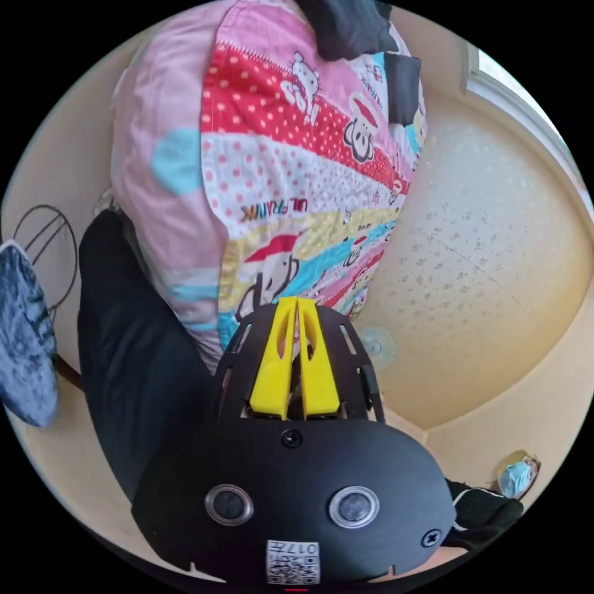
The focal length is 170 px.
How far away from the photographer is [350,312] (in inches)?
70.79

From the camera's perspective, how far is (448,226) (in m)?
1.09

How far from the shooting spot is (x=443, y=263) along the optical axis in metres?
1.25

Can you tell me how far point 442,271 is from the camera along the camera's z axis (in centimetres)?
128.3

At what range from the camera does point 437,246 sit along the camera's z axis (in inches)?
48.31

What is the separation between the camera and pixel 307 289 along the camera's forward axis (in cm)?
57.8
